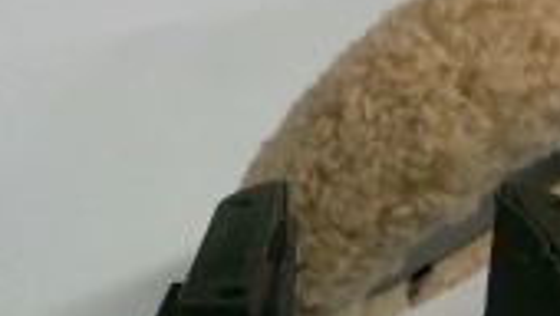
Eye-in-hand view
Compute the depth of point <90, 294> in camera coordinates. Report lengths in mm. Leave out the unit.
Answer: 189
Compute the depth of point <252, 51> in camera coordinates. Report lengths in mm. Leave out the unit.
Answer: 281
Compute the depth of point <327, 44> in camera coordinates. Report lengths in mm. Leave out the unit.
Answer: 293
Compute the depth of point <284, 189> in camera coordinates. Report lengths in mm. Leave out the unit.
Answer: 99
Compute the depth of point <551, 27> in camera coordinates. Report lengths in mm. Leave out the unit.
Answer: 100
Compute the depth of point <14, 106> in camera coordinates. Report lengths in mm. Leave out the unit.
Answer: 238
